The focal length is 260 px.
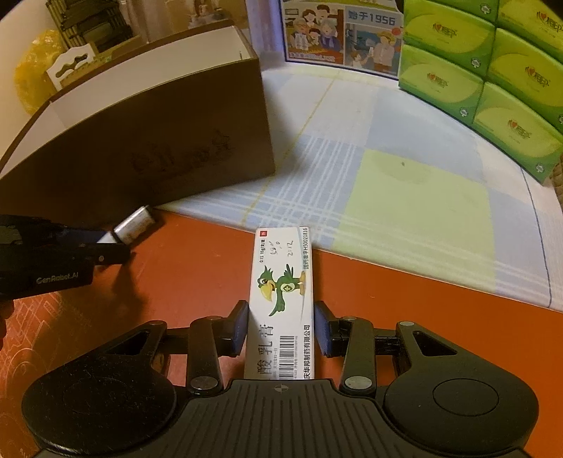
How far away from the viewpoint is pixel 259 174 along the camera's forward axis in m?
0.244

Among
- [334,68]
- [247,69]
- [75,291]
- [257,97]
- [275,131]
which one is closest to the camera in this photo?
[247,69]

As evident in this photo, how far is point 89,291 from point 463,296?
1.080ft

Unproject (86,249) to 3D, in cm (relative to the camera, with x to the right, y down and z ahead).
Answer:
(-14.7, 0.4, 16.0)

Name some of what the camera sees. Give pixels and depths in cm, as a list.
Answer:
- picture carton [341,35]: 32.9 cm
- white ointment box [281,299]: 13.5 cm
- red mat [387,310]: 17.1 cm
- bottle [135,225]: 22.0 cm
- brown box [158,148]: 18.8 cm
- checked cloth [387,183]: 23.2 cm

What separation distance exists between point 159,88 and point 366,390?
0.201 meters

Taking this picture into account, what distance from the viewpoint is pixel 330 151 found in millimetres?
262

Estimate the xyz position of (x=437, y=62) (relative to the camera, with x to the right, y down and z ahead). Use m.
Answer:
(0.212, -0.245, 0.245)

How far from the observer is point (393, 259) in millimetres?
191

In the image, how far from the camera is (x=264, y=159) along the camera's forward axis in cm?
23.0

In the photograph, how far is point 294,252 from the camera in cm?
15.0

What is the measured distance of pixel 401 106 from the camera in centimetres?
30.6

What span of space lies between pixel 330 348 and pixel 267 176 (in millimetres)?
189

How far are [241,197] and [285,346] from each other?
6.05 inches

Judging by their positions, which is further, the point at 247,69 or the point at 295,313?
the point at 247,69

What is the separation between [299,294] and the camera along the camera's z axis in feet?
0.446

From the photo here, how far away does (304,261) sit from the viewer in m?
0.146

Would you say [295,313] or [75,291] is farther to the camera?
[75,291]
